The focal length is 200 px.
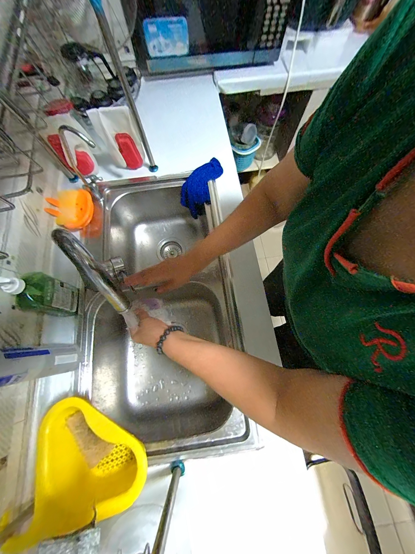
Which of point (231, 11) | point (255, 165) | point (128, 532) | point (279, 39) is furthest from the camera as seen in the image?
point (255, 165)

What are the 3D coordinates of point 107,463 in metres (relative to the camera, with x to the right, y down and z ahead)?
(-0.209, 0.388, 0.412)

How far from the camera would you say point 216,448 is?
0.425 m

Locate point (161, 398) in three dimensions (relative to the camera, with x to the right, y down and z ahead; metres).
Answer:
(-0.146, 0.386, 0.628)

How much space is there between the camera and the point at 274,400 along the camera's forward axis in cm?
25.8

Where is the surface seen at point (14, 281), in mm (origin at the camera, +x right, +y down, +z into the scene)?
(-355, 8, 363)

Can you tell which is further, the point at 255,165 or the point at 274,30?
the point at 255,165

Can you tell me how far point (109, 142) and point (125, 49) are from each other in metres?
0.458

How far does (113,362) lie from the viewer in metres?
0.604

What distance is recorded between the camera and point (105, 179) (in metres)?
0.642

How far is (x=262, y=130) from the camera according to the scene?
1076 millimetres

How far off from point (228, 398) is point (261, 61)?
1.116m

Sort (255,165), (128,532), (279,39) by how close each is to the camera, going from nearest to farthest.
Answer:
(128,532) < (279,39) < (255,165)

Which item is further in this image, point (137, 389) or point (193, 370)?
point (137, 389)

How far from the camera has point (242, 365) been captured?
0.297 m

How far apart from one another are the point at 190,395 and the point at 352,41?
1.455 metres

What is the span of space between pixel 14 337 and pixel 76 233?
32.3 cm

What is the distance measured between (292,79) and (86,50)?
762mm

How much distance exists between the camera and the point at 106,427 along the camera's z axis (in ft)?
1.219

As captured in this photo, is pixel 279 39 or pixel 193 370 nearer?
pixel 193 370

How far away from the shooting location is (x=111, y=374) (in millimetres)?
585

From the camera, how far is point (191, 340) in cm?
36.2

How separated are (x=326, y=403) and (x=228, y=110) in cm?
126.9
